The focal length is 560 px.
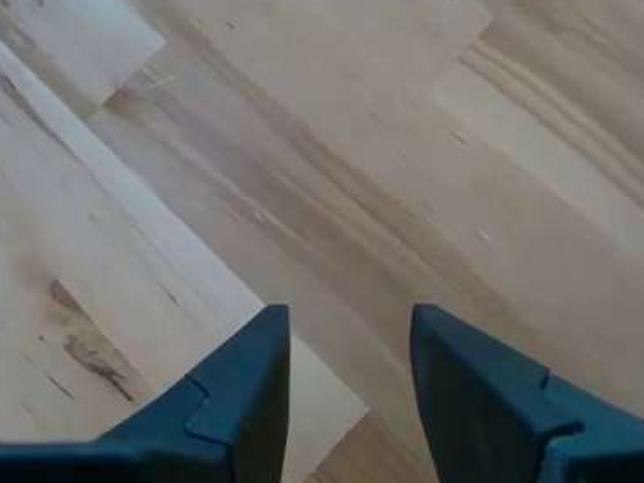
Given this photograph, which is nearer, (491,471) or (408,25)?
(491,471)

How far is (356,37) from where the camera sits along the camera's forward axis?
0.202 metres

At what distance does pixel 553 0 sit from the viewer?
19.7 centimetres

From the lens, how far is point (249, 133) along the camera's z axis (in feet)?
0.647

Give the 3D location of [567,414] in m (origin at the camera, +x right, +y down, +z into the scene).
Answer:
(0.028, 0.020, 0.066)

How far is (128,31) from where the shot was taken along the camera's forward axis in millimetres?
214

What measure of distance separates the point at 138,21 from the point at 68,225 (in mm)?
84

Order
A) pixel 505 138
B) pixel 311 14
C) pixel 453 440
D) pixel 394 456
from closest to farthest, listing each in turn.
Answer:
pixel 453 440, pixel 394 456, pixel 505 138, pixel 311 14

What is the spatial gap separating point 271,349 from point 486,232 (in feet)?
0.376

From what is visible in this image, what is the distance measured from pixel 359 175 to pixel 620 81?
9.1cm

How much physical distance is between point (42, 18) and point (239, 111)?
9.6 cm

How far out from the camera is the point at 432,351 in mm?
93

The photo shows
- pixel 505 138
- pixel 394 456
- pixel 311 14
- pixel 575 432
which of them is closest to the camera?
pixel 575 432

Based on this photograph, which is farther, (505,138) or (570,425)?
(505,138)

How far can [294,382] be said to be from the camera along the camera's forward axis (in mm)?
175

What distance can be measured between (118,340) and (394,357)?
0.090 metres

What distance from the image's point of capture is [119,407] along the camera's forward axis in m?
0.178

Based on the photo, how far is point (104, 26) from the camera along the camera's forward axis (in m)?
0.216

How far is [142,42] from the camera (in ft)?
0.695

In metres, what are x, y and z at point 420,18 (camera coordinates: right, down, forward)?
(0.035, -0.080, 0.201)

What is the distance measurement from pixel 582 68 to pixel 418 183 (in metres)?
0.068

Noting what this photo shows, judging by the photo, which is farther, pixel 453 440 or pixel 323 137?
pixel 323 137

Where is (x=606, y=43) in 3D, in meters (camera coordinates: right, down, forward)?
(0.096, -0.067, 0.190)
